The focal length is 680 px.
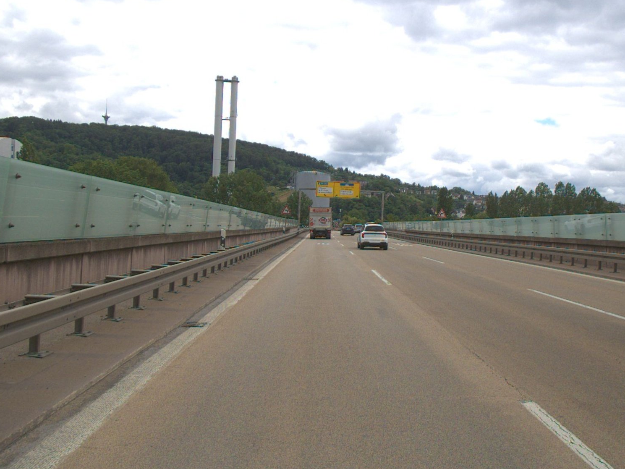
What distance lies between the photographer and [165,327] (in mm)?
9802

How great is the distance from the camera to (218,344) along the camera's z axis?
8838 millimetres

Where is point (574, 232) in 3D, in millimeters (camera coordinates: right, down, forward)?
(11679, -72, 29746)

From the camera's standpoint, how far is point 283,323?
10871 mm

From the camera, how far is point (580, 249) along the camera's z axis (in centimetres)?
2904

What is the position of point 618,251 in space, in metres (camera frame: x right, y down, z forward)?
(11.60, 0.62, 25.21)

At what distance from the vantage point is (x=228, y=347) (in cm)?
861

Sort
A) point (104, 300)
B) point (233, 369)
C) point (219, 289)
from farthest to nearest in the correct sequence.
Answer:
point (219, 289)
point (104, 300)
point (233, 369)

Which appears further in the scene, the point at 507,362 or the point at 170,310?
the point at 170,310

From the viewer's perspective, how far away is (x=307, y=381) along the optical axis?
22.3 feet

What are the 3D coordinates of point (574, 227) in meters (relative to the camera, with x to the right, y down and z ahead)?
(11.67, -0.28, 29.75)

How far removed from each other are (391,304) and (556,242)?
20624 millimetres

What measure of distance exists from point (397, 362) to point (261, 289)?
30.1 ft

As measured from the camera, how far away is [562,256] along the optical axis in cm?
2766

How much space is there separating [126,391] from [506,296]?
11.0 metres

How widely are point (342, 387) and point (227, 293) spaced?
912 centimetres

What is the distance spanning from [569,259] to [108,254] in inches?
922

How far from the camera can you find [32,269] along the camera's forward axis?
9.37 meters

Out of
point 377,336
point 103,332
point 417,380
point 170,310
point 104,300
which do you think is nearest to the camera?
point 417,380

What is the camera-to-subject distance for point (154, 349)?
833cm

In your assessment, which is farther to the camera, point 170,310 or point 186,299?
point 186,299

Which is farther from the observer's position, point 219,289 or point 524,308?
point 219,289

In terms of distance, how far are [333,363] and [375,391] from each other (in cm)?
132
